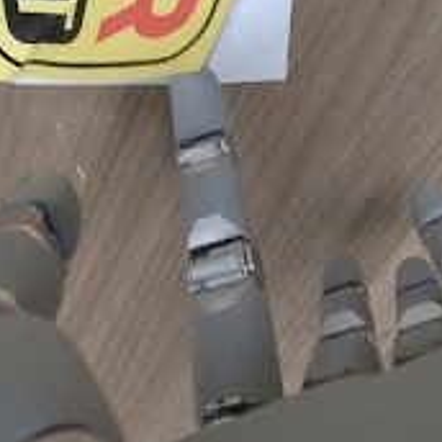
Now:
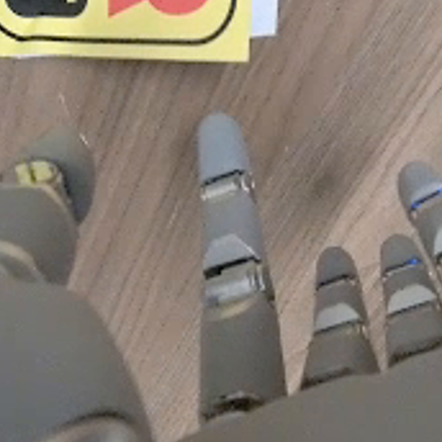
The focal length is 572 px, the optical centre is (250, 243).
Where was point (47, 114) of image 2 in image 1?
[44, 143]
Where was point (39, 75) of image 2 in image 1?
[38, 103]
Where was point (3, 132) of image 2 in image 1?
out of view
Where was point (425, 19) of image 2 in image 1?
out of view
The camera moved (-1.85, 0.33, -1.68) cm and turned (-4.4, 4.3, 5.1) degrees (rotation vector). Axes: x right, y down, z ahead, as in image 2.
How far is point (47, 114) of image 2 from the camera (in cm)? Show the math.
Same point in image 1: (44, 143)
Lens distortion: small, but non-square pixels can throw off triangulation
Estimated depth: about 22.8 cm
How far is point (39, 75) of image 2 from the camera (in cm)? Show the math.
Same point in image 1: (38, 103)
Lens distortion: small, but non-square pixels can throw off triangulation
Estimated depth: about 21.9 cm
